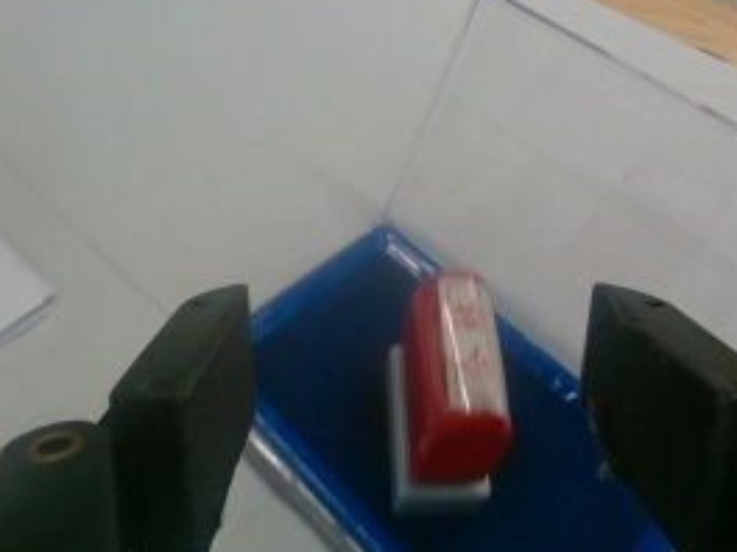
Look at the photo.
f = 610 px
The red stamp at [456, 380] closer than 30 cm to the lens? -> yes
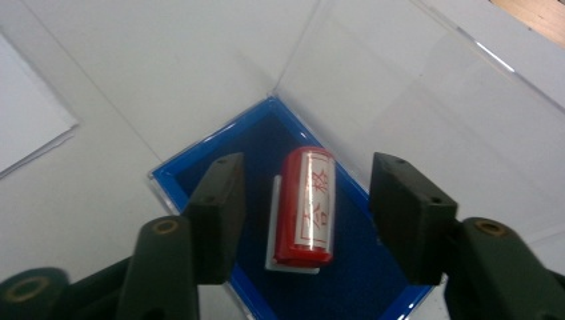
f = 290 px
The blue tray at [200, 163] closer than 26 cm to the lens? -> yes
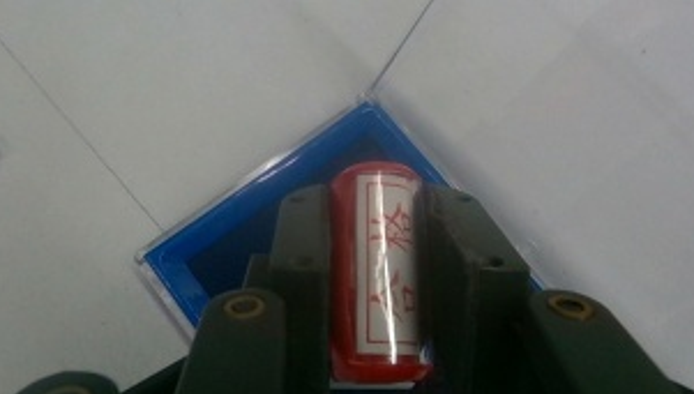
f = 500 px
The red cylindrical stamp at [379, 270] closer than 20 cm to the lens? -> yes
